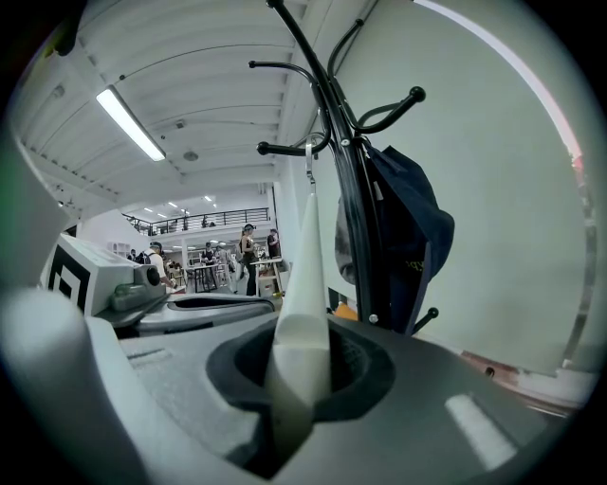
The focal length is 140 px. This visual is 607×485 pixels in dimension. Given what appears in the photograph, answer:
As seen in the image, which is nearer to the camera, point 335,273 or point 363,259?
point 363,259

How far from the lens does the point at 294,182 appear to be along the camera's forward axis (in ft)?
5.227

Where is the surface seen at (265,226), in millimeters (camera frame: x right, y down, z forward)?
(-996, -366, 3571)

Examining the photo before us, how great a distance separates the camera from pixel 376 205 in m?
0.174

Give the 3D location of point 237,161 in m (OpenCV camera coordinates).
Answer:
(-1.206, -1.449, 2.266)

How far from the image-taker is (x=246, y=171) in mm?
2479

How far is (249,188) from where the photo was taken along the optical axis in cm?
380.5

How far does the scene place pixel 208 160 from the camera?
2005 millimetres

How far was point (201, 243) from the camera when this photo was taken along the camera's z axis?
12.066ft

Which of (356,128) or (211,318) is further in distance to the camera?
(356,128)

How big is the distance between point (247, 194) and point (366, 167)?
13.936 ft

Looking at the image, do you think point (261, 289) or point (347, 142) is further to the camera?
point (261, 289)

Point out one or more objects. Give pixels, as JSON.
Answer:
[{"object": "metal hook", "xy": [310, 160]}]

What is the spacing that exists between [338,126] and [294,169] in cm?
159.2

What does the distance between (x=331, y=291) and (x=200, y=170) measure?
3038 mm

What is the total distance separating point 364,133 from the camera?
6.69 inches

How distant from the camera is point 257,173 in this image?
99.98 inches

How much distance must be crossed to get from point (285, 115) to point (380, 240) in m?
1.869
